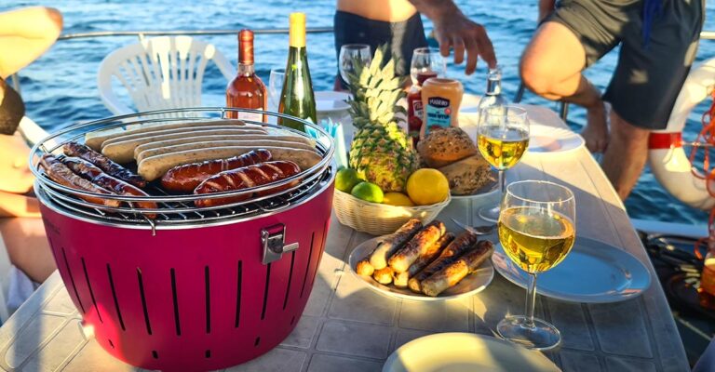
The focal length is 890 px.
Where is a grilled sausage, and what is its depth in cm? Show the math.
Position in the image: (213, 153)
Opposite edges: (139, 163), (317, 153)
Apparent size = sqrt((317 - 139)**2 + (163 - 153)**2) = 178 px
Physical size ~ 21.7 cm
Distance = focal length * physical size / apparent size = 890 * 21.7 / 178 = 108.5 cm
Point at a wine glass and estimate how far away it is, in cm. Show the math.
Position in the image: (535, 249)
Opposite edges: (530, 348), (539, 180)
Apparent size = sqrt((539 - 530)**2 + (348 - 180)**2) = 168 px
Physical size ~ 20.9 cm
Distance = focal length * physical size / apparent size = 890 * 20.9 / 168 = 110.7 cm
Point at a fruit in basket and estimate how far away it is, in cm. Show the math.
Position in the image: (380, 125)
Opposite edges: (376, 50), (387, 190)
Apparent size = sqrt((387 - 376)**2 + (190 - 50)**2) = 140 px
Physical size ~ 23.4 cm
Distance = focal length * physical size / apparent size = 890 * 23.4 / 140 = 148.8 cm
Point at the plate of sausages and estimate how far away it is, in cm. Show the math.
Position in the image: (424, 263)
Opposite edges: (348, 261), (490, 263)
Apparent size = sqrt((490 - 348)**2 + (263 - 261)**2) = 142 px
Physical size ~ 19.3 cm
Distance = focal length * physical size / apparent size = 890 * 19.3 / 142 = 121.0 cm
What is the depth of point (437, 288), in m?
1.172
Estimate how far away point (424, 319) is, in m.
1.169
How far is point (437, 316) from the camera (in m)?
1.176
